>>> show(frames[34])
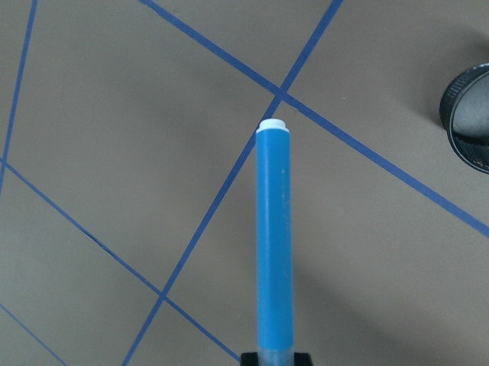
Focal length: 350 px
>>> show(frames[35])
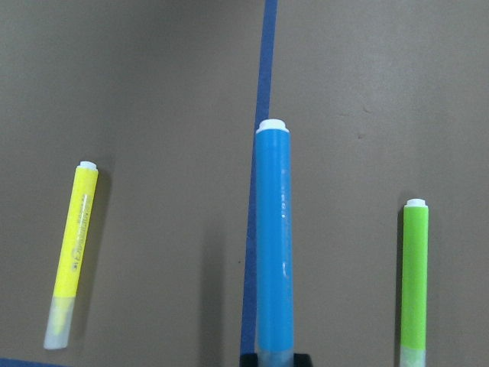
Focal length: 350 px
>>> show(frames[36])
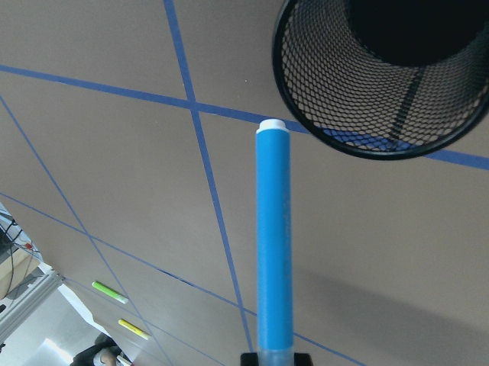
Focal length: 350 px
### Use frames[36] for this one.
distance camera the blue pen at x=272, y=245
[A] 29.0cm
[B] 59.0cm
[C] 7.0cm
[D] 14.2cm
D

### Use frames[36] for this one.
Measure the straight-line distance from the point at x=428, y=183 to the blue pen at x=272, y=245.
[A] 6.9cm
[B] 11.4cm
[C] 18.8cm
C

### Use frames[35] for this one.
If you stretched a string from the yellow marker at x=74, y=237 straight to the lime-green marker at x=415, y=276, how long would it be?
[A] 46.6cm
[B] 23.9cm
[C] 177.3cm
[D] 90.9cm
B

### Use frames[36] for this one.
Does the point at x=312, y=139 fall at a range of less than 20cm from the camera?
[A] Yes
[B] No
B

